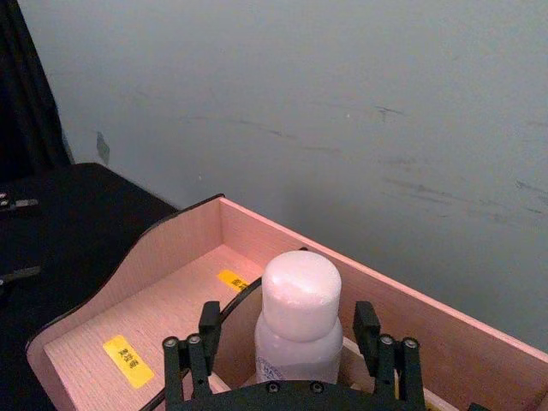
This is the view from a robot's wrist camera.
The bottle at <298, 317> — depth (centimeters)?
14.0 cm
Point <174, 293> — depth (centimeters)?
28.9 cm
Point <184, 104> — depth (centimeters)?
46.2 cm
